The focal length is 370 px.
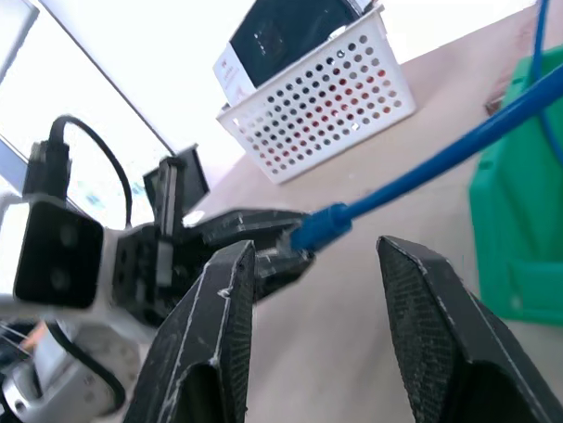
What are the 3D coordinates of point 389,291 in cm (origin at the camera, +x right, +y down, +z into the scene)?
(2.7, 2.0, 9.3)

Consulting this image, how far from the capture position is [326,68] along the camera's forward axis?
0.46 m

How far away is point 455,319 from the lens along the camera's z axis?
0.06 m

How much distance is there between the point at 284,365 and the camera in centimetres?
26.4

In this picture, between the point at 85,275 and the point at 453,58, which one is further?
the point at 453,58

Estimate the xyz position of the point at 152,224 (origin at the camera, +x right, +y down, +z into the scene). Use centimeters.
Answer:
(-6.8, 0.7, 19.2)

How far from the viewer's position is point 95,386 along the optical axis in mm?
239

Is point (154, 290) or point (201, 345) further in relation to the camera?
point (154, 290)

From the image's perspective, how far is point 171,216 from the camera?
0.627 ft

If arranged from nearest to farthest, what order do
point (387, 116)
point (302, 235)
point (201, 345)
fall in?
point (201, 345), point (302, 235), point (387, 116)

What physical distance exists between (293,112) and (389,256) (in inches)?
16.97

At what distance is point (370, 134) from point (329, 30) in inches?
5.61

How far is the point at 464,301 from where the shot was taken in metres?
0.07

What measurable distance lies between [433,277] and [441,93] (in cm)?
45.3

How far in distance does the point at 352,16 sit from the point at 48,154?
15.53 inches

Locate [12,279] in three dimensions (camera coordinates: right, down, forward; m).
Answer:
(-0.097, 0.025, 0.130)

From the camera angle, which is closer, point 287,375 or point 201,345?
point 201,345

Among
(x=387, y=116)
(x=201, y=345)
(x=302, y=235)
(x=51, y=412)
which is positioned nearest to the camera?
(x=201, y=345)

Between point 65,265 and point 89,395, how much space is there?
139 millimetres

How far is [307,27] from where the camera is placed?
0.47 meters

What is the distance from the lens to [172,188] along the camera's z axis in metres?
0.20

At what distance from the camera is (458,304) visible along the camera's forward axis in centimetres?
6.5

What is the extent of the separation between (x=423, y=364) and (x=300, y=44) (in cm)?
48.3
